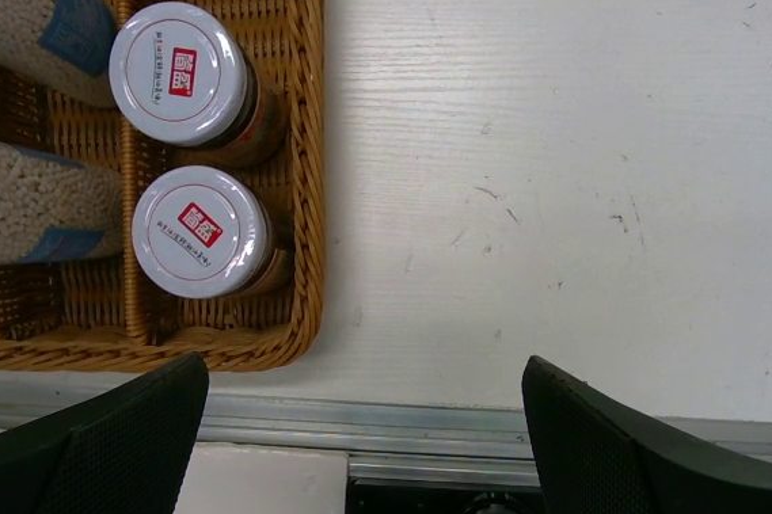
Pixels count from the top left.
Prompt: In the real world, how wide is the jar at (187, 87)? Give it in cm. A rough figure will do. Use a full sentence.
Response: For the jar at (187, 87), the width is 6 cm.

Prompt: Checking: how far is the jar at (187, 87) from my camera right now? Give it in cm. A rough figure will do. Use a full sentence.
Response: The distance from the camera to the jar at (187, 87) is 24 cm.

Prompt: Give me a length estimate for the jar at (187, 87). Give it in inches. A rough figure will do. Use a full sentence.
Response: In real life, the jar at (187, 87) is about 4 in long.

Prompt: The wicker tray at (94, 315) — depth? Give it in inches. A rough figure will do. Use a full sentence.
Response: The camera is separated from the wicker tray at (94, 315) by 14 in.

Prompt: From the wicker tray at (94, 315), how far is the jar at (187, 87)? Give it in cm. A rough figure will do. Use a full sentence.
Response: The direct distance between the wicker tray at (94, 315) and the jar at (187, 87) works out to 19 cm.

